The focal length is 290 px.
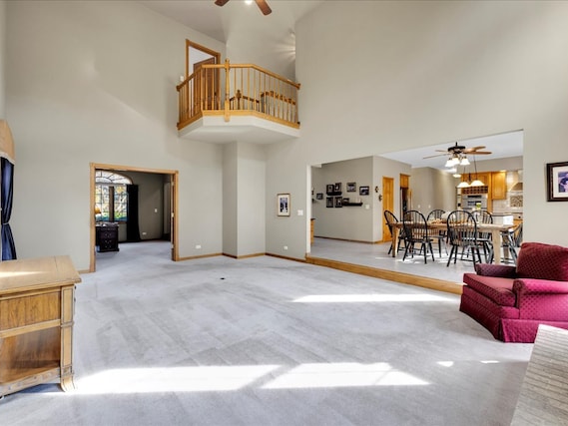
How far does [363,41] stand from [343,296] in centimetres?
469

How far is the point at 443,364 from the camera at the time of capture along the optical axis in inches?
86.2

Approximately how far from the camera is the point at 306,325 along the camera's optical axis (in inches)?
117

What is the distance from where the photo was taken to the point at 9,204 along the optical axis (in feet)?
13.3

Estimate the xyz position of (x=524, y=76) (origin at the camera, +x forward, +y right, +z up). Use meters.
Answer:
(3.49, 3.05, 1.73)

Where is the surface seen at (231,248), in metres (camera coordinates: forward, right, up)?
(7.15, -1.30, -0.89)

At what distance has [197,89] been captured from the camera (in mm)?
6018

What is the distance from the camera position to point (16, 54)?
5.00 metres

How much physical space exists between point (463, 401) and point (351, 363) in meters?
0.76

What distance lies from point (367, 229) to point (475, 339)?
6.48 meters

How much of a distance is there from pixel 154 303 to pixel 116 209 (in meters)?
8.12

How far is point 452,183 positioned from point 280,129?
8849mm

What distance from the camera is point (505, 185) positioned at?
9133 mm

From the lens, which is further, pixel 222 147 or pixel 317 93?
pixel 222 147

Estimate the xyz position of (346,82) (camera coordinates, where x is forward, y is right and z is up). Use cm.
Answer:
(564, 126, 260)

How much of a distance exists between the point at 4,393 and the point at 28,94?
17.3 ft

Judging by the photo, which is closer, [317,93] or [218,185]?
[317,93]

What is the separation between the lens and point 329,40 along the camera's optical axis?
19.8ft

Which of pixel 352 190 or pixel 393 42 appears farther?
pixel 352 190

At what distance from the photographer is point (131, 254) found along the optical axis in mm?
7617

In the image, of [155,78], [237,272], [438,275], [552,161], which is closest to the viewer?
[552,161]

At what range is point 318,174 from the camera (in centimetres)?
1059

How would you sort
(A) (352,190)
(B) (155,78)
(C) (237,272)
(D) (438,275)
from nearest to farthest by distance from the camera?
(D) (438,275) → (C) (237,272) → (B) (155,78) → (A) (352,190)
